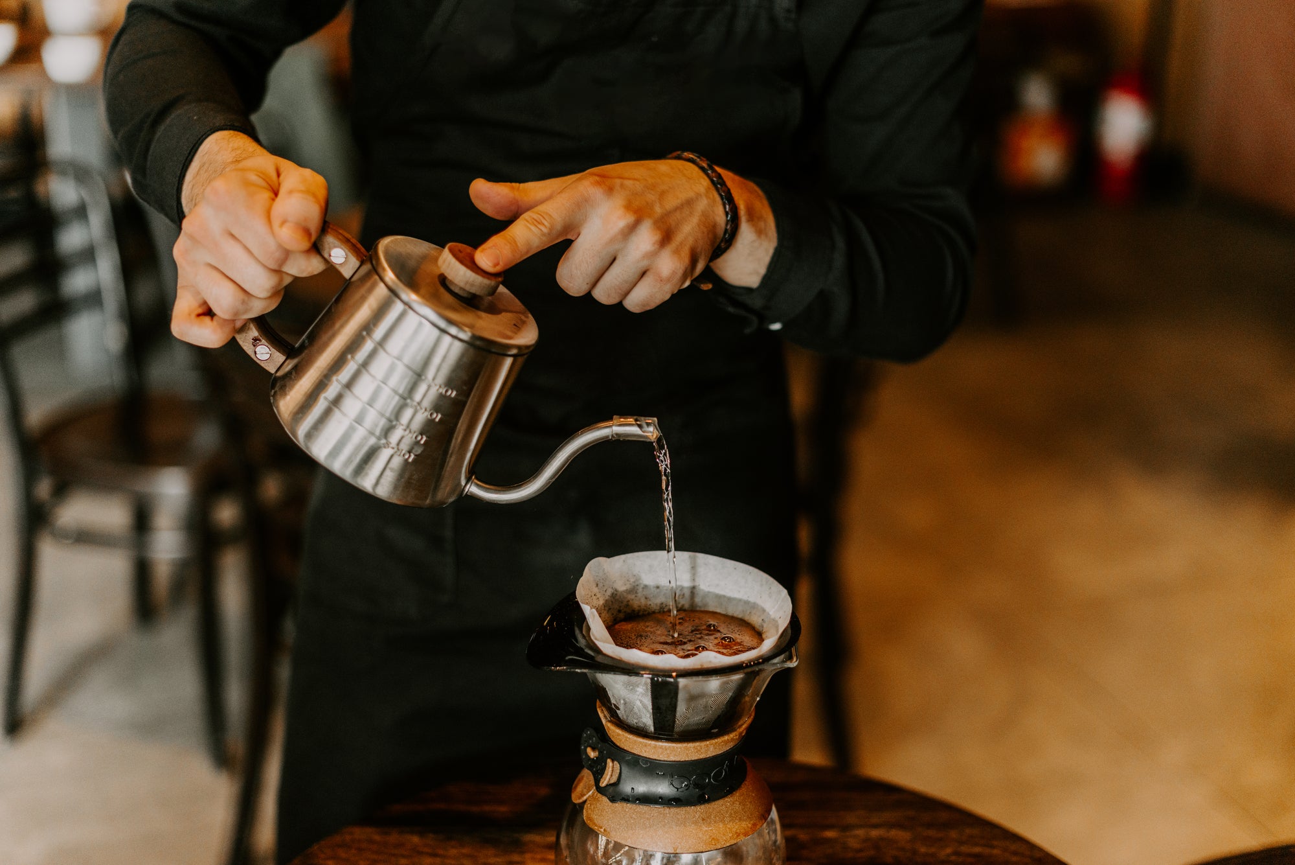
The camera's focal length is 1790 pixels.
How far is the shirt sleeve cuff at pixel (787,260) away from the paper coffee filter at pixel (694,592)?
235 millimetres

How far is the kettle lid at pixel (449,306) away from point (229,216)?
130 millimetres

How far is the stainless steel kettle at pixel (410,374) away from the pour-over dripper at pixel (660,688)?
217 millimetres

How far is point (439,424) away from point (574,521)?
322 millimetres

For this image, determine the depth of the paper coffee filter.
1081 millimetres

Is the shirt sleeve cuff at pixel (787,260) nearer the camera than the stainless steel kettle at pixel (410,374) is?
no

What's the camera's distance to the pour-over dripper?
964 millimetres

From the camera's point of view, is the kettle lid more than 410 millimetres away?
yes

